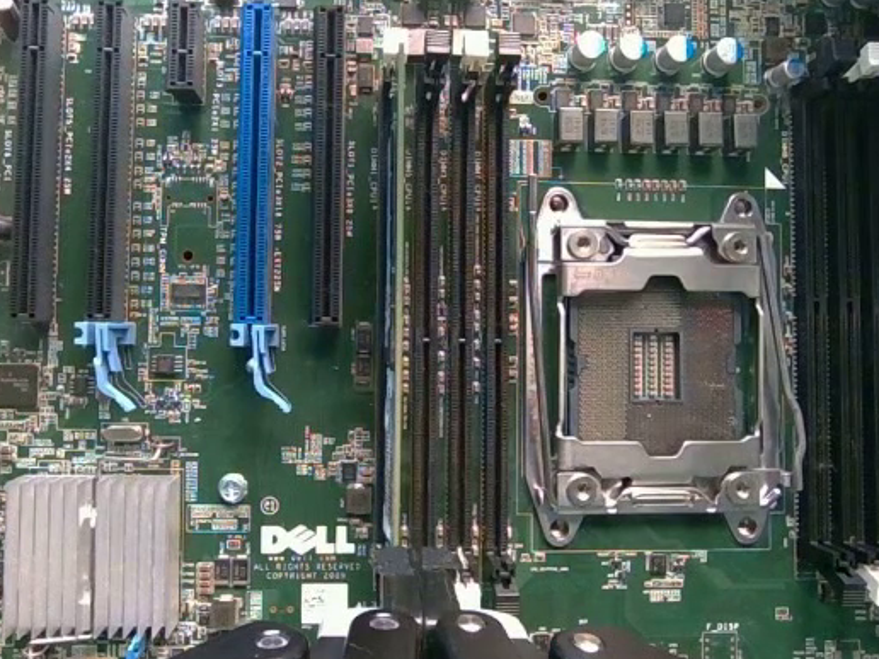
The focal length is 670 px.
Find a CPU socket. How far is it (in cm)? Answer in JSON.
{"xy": [653, 358], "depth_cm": 19.6}
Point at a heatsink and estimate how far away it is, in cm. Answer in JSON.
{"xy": [89, 540], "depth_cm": 18.1}
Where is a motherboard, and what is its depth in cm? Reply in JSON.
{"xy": [312, 247], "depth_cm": 19.5}
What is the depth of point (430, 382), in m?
0.19
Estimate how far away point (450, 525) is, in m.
0.19
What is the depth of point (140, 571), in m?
0.18
